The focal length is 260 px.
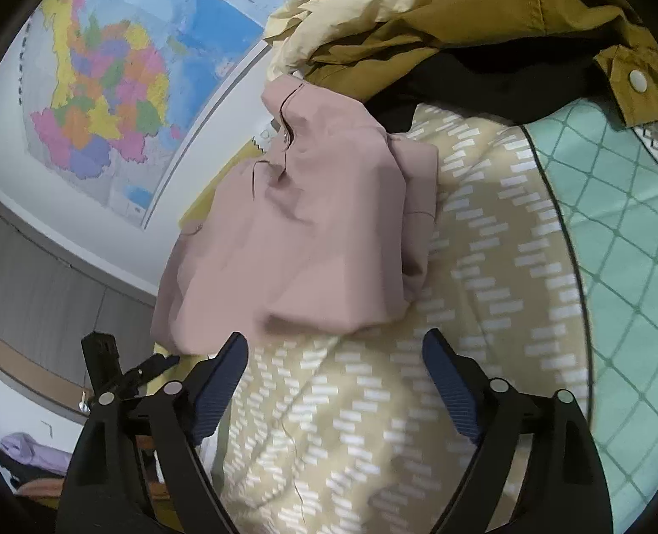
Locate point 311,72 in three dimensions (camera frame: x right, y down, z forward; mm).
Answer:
(-19, -206, 219)

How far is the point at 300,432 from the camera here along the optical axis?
0.145m

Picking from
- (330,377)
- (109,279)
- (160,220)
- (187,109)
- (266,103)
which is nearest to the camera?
(330,377)

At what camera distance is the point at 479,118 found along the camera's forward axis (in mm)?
146

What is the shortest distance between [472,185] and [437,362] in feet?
0.350

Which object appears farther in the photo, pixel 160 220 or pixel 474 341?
pixel 160 220

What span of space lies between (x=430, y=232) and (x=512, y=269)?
0.053 metres

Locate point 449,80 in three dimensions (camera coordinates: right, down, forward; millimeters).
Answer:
(93, -144, 147)

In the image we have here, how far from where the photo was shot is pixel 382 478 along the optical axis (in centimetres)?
9.4

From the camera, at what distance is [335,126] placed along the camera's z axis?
0.184m

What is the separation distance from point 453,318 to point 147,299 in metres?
1.632

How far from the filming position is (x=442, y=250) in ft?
0.440

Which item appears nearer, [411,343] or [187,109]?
[411,343]

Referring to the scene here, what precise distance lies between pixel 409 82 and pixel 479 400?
22.8cm

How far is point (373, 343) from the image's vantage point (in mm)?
140

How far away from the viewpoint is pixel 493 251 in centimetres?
11.2

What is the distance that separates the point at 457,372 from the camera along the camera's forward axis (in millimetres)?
76
